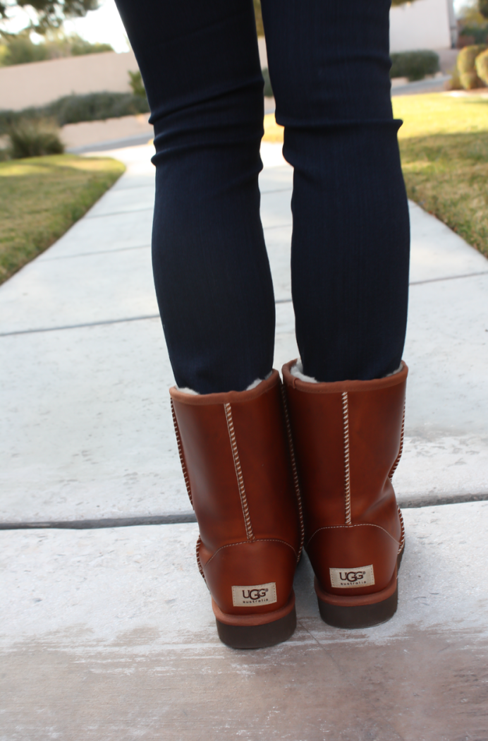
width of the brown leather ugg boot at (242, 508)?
10.0 centimeters
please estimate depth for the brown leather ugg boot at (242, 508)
84.0 centimeters
